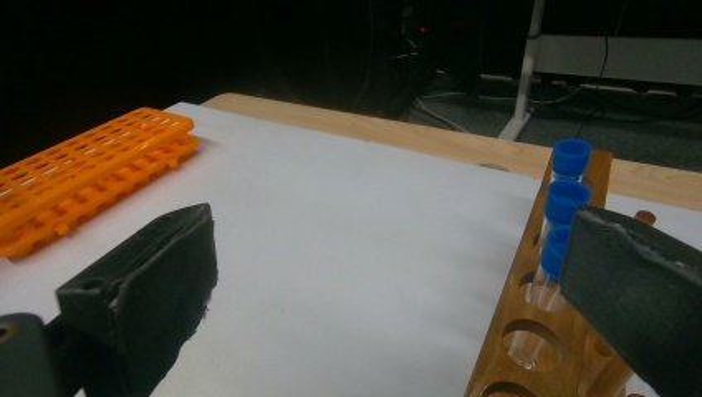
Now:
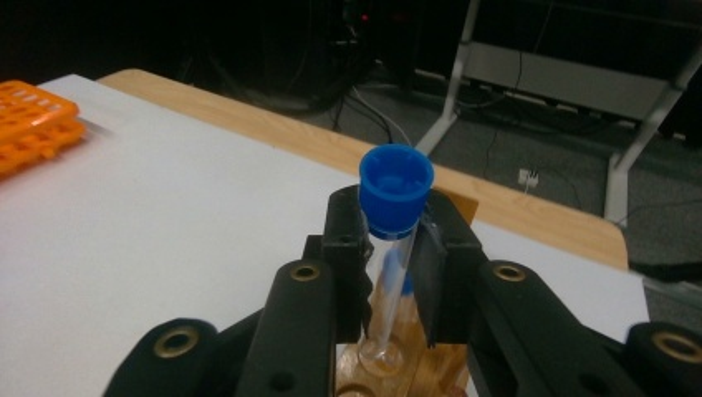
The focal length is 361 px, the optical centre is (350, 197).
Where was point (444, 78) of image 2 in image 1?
[511, 79]
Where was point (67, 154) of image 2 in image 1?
[185, 164]
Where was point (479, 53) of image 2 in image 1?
[550, 46]
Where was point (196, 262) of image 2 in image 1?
[312, 244]
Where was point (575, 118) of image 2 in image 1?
[673, 102]
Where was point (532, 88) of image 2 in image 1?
[616, 74]
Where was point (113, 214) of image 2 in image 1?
[231, 208]
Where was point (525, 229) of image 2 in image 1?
[654, 197]
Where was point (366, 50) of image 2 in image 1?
[427, 61]
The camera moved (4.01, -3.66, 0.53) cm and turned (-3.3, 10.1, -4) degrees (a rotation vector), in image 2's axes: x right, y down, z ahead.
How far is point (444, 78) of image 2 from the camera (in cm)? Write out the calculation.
Same point in image 1: (511, 79)
Lens distortion: small
With the camera's turn undone = (511, 79) rotated by (3.3, -10.1, 4) degrees = (450, 73)
Shift in x = 450 - 444 = 6 px, too small to triangulate
Depth: about 212.0 cm
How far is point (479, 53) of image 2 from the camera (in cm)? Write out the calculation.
Same point in image 1: (550, 46)
Lens distortion: small
With the camera's turn undone = (550, 46) rotated by (3.3, -10.1, 4) degrees = (487, 46)
Shift in x = 487 - 479 = 8 px, too small to triangulate
Depth: about 152.6 cm
